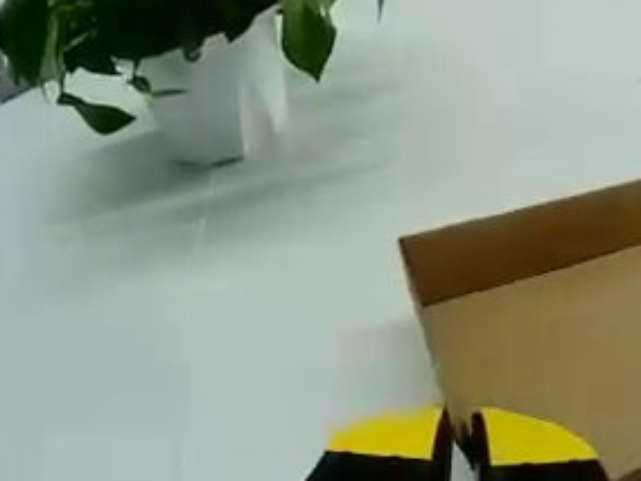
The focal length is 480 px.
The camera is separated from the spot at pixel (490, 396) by 168 millimeters.
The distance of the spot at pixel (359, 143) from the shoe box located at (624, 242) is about 250 millimeters.
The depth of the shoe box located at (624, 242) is 240 millimeters.
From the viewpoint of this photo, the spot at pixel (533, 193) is 322 millimeters away.
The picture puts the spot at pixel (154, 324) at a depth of 329 millimeters.
